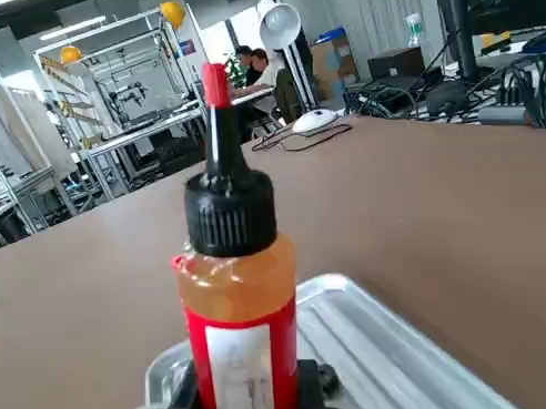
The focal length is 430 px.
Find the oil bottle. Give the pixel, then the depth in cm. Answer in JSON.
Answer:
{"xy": [239, 335], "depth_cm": 10.6}

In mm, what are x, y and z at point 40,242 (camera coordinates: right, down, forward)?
(-611, 100, 1130)

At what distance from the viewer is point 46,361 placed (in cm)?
47.8

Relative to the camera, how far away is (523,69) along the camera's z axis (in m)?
0.665

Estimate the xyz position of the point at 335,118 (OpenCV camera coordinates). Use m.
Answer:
(0.178, -0.244, 1.231)

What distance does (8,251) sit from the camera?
117.9 cm

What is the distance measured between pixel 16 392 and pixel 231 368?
444 millimetres

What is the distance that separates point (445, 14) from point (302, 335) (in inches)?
40.47

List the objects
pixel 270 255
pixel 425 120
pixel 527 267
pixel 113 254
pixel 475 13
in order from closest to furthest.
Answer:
pixel 270 255 < pixel 527 267 < pixel 113 254 < pixel 425 120 < pixel 475 13

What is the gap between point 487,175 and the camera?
52.5cm

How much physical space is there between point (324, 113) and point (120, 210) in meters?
0.619

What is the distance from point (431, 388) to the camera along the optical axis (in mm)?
253

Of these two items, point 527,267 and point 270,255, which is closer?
point 270,255

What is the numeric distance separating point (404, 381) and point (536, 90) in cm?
56.1

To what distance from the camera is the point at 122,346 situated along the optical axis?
45.0 centimetres

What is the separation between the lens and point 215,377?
113mm

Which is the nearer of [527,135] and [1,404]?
[1,404]

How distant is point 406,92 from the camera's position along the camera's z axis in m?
1.014
